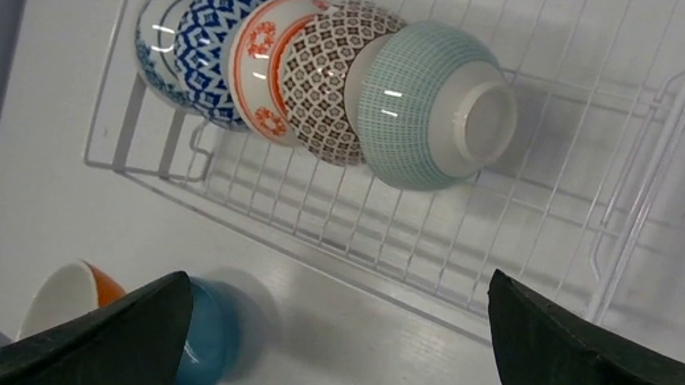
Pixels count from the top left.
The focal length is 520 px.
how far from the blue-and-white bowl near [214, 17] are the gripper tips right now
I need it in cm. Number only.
29.0
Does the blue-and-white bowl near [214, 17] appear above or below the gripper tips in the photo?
above
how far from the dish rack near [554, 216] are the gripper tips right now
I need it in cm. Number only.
28.8
